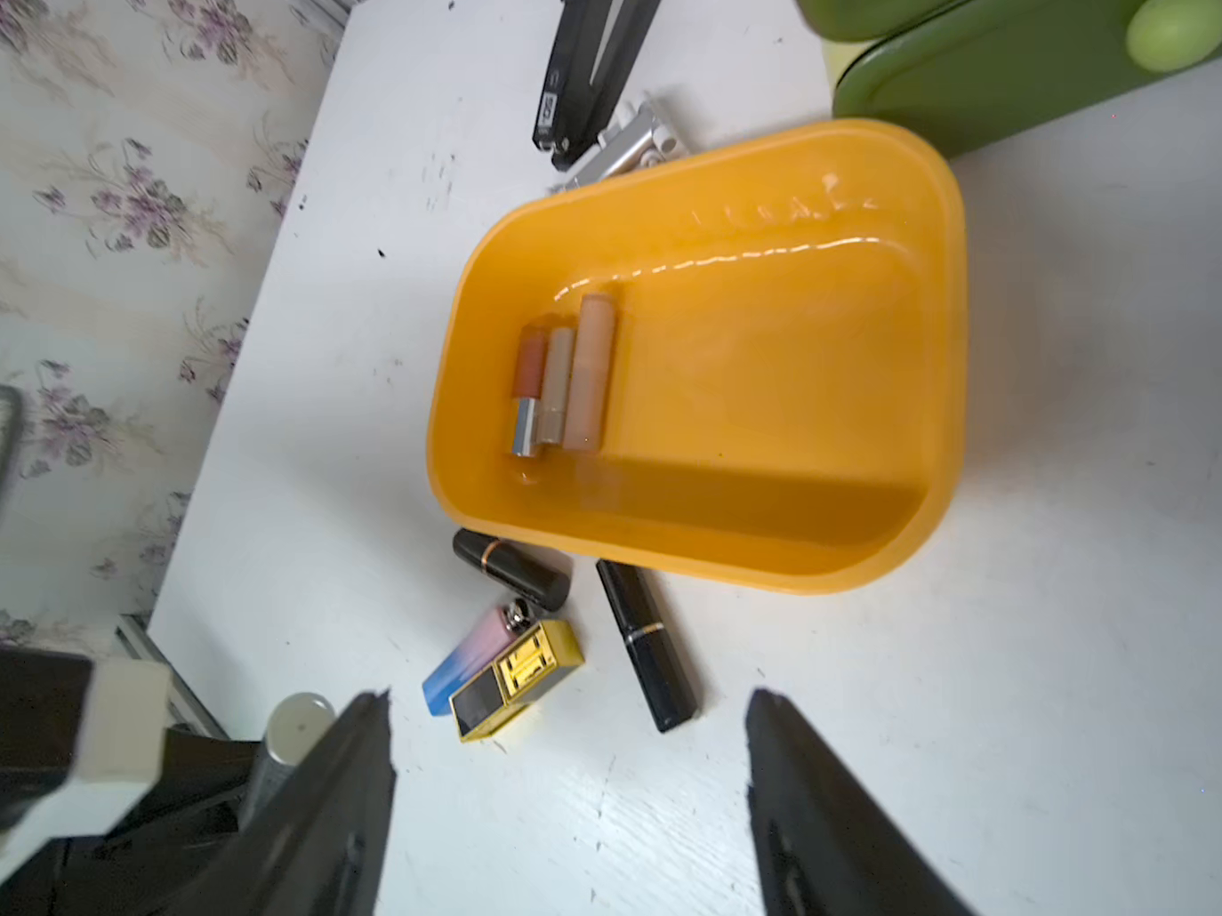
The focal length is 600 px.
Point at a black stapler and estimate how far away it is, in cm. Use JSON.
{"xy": [583, 90], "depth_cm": 38.4}
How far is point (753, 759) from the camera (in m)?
0.098
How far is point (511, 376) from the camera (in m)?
0.363
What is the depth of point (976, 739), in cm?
20.6
